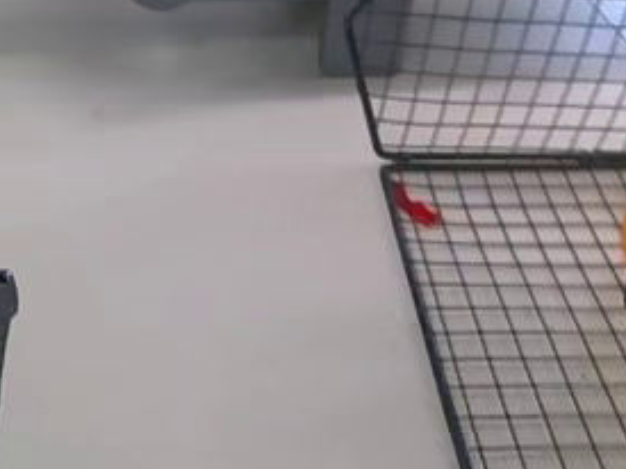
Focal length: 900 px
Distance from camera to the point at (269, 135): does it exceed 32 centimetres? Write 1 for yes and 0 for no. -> 1
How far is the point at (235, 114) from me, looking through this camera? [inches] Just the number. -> 16.7
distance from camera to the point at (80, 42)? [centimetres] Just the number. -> 47.0
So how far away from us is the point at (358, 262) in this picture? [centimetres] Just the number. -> 35.1
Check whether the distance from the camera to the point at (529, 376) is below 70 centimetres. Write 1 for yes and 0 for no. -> 1
